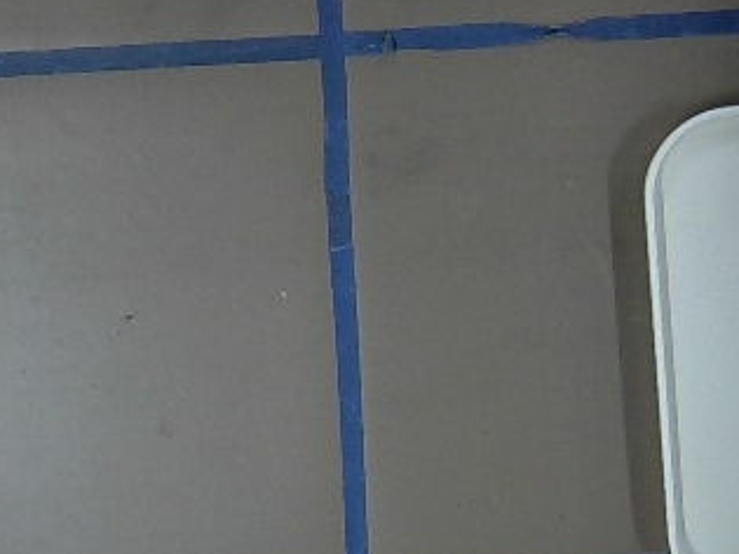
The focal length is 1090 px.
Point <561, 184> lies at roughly 46.3 centimetres from the camera.
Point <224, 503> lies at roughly 48.2 centimetres from the camera.
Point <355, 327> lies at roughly 47.1 centimetres from the camera.
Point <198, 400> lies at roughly 47.4 centimetres from the camera.
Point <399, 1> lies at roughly 44.7 centimetres from the camera.
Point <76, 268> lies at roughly 46.1 centimetres from the camera.
